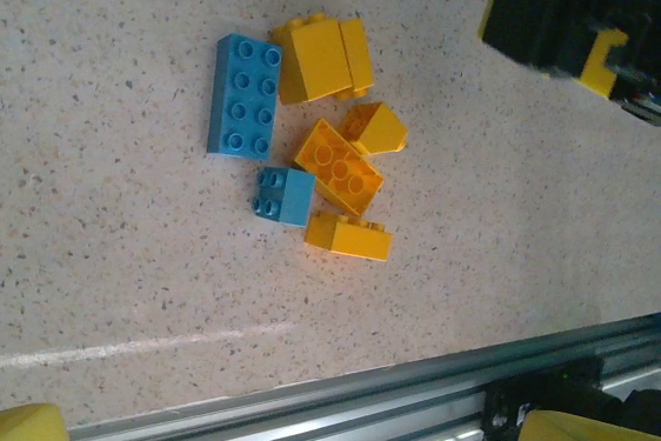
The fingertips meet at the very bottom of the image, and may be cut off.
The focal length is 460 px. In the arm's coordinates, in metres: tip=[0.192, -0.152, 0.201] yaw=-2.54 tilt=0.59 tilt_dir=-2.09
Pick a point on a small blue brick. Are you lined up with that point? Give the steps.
Small blue brick: pixel (246, 77)
Where the gripper would land: (115, 258)
Error right in the image ≈ 0.071 m
Error up in the image ≈ 0.097 m
Image right, in the arm's axes = (cos(yaw), sin(yaw)) = (cos(-2.54), sin(-2.54)) = (-0.824, -0.566)
Image up, in the arm's axes = (-sin(yaw), cos(yaw)) = (0.566, -0.824)
Move = error right × image right + error up × image up = 0.071 × (-0.824, -0.566) + 0.097 × (0.566, -0.824) = (-0.004, -0.120) m
New position = tip + move = (0.192, -0.152) + (-0.004, -0.120) = (0.188, -0.272) m
Length of the move = √((-0.004)² + (-0.120)²) = 0.120 m
Lined up (within 0.02 m)? 0.120 ≥ 0.02, so no
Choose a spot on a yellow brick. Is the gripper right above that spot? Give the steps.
Yellow brick: pixel (338, 234)
Where the gripper would land: (115, 258)
Error right in the image ≈ 0.127 m
Error up in the image ≈ 0.007 m
Image right, in the arm's axes = (cos(yaw), sin(yaw)) = (cos(-2.54), sin(-2.54)) = (-0.824, -0.566)
Image up, in the arm's axes = (-sin(yaw), cos(yaw)) = (0.566, -0.824)
Move = error right × image right + error up × image up = 0.127 × (-0.824, -0.566) + 0.007 × (0.566, -0.824) = (-0.101, -0.078) m
New position = tip + move = (0.192, -0.152) + (-0.101, -0.078) = (0.091, -0.230) m
Length of the move = √((-0.101)² + (-0.078)²) = 0.128 m
Lined up (within 0.02 m)? 0.128 ≥ 0.02, so no
